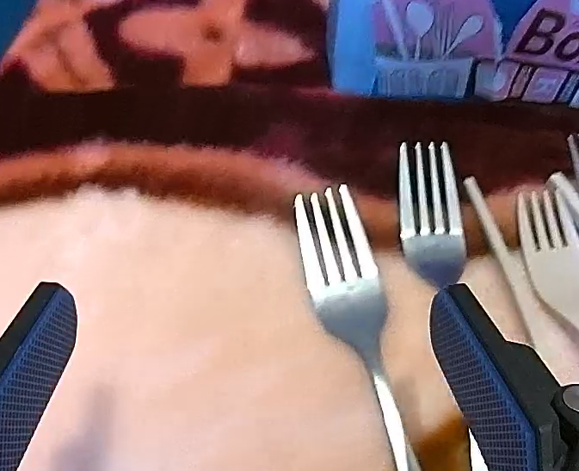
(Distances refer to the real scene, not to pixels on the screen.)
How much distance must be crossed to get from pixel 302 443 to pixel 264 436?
0.011 meters

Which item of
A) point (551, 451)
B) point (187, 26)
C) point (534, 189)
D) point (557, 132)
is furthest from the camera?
point (187, 26)

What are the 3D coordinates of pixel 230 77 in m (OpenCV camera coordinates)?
(-0.030, -0.080, 0.261)

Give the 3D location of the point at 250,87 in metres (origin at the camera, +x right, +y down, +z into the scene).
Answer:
(-0.017, -0.067, 0.235)

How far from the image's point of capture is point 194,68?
26.4 centimetres

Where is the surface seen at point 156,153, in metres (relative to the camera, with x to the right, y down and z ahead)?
(-0.054, -0.033, 0.209)

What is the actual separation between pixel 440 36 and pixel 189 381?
15.9 cm

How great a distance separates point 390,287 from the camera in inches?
6.98

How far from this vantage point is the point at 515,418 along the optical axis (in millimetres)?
77

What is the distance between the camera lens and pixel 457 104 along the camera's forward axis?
0.756 ft

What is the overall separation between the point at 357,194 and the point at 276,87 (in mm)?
89

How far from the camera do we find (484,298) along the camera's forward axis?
6.88 inches

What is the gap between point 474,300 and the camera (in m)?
0.110

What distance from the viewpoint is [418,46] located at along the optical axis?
205 mm

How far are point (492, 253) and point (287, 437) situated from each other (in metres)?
0.097

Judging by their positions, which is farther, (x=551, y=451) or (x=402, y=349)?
(x=402, y=349)

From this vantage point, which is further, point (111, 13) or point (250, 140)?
point (111, 13)

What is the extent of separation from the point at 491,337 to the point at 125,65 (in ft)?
0.781

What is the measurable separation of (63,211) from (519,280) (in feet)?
0.561

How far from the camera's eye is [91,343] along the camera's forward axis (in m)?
0.162

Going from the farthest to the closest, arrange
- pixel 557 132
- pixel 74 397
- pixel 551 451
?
pixel 557 132
pixel 74 397
pixel 551 451

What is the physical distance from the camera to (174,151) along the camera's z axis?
21.0 centimetres
